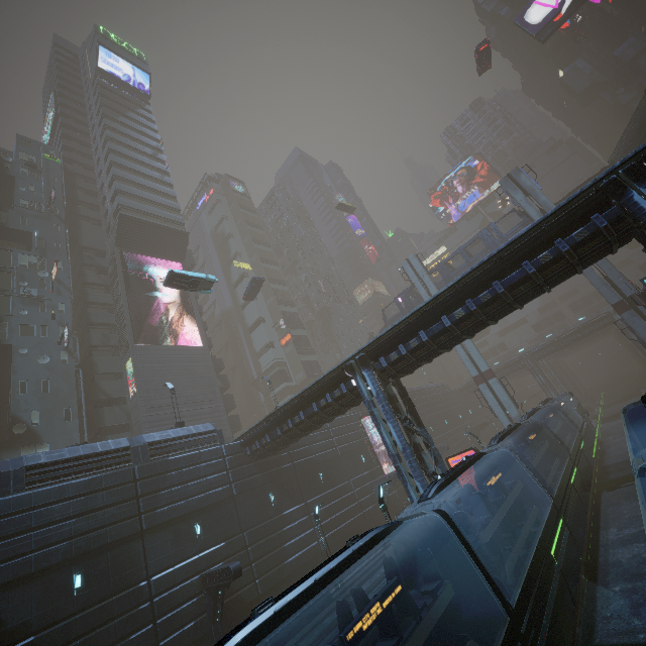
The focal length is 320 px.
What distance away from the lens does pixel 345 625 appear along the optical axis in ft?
23.7

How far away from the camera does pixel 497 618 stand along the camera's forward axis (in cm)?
802

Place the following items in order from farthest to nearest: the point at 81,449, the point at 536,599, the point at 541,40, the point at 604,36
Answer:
the point at 604,36 > the point at 541,40 > the point at 81,449 > the point at 536,599

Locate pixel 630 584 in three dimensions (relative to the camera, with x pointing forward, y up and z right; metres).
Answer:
(12.57, -10.19, 11.96)

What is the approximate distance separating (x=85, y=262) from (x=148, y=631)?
4009 cm

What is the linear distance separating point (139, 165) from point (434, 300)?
5341 centimetres

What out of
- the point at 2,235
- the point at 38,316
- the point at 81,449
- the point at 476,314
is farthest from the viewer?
the point at 2,235

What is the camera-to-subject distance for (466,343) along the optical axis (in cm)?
3712

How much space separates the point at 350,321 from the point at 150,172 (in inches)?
1974

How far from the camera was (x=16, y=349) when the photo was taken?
29844 mm

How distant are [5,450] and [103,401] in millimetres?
8834

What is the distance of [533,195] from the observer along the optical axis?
33.8 metres

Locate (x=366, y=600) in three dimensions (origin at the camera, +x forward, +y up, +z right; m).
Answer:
(7.70, -6.60, 1.05)

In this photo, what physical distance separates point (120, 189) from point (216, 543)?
44932 millimetres

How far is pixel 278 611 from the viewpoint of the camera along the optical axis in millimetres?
5703

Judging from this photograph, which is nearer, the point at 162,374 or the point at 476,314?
the point at 476,314

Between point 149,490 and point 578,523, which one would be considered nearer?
point 578,523

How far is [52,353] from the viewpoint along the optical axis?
104ft

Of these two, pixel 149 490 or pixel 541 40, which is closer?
pixel 149 490

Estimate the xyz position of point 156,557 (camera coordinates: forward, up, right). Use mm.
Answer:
(18219, -13237, -9366)

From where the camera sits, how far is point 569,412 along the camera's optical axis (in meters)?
30.5

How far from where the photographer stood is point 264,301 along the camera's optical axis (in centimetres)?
7031

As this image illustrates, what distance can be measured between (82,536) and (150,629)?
582 cm
